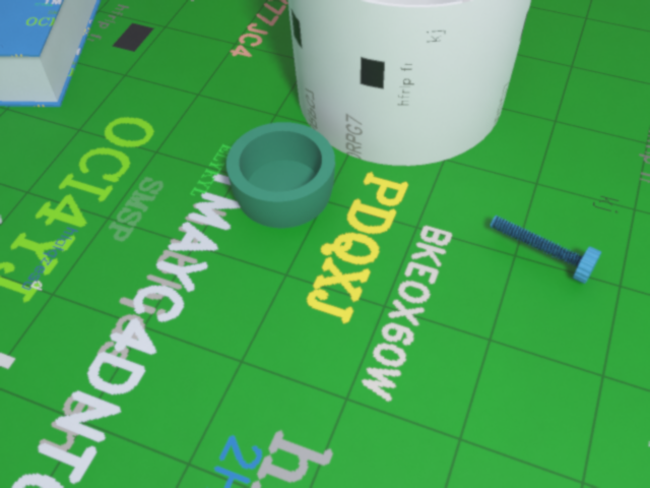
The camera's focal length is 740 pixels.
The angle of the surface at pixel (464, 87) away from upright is 2°.
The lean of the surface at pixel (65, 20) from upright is 0°.
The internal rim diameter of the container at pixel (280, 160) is 3 centimeters.
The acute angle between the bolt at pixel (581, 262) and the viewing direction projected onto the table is 54°.
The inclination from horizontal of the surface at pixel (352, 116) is 88°.
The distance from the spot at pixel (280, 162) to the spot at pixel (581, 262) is 12 centimeters.
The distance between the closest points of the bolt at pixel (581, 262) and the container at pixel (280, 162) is 6 centimeters.
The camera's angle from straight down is 37°.
